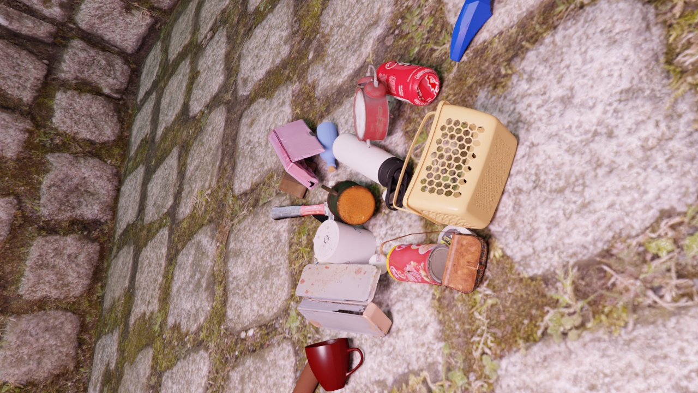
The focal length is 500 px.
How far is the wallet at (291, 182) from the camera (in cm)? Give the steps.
Opposite edges: (306, 160), (292, 195)
Real size ≈ 10.1 cm
Size in pixels = √((306 − 292)² + (195 − 160)²) = 38 px
Depth = focal length × real size / size in pixels = 500 × 10.1 / 38 = 132.9 cm
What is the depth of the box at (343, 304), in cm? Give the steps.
Opposite edges: (297, 309), (381, 309)
Real size ≈ 16.4 cm
Size in pixels = 381 − 297 = 84 px
Depth = focal length × real size / size in pixels = 500 × 16.4 / 84 = 97.6 cm
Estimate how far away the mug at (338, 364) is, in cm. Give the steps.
Opposite edges: (311, 370), (364, 355)
Real size ≈ 10.6 cm
Size in pixels = √((364 − 311)² + (370 − 355)²) = 55 px
Depth = focal length × real size / size in pixels = 500 × 10.6 / 55 = 96.4 cm
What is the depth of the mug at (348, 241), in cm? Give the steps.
Opposite edges: (312, 241), (376, 241)
Real size ≈ 13.1 cm
Size in pixels = 376 − 312 = 64 px
Depth = focal length × real size / size in pixels = 500 × 13.1 / 64 = 102.3 cm
